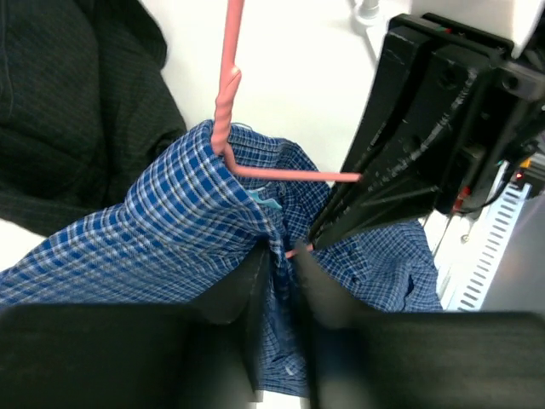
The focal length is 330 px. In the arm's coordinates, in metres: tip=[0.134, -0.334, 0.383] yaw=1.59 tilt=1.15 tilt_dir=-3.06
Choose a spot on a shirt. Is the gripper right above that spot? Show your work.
Shirt: at (188, 221)
Going straight down, the gripper lands at: (319, 284)
Offset right in the image ≈ -0.033 m
Offset up in the image ≈ 0.008 m
Image right, in the arm's axes = (cos(yaw), sin(yaw)) = (cos(1.59), sin(1.59)) = (-0.019, 1.000)
Image up, in the arm's axes = (-sin(yaw), cos(yaw)) = (-1.000, -0.019)
Move = offset right * image right + offset up * image up = -0.033 * (-0.019, 1.000) + 0.008 * (-1.000, -0.019) = (-0.007, -0.033) m
Goal = tip + move = (0.134, -0.334) + (-0.007, -0.033) = (0.127, -0.367) m
Distance to move = sqrt((-0.007)^2 + (-0.033)^2) = 0.034 m
Lined up (within 0.02 m)? 0.034 >= 0.02, so no
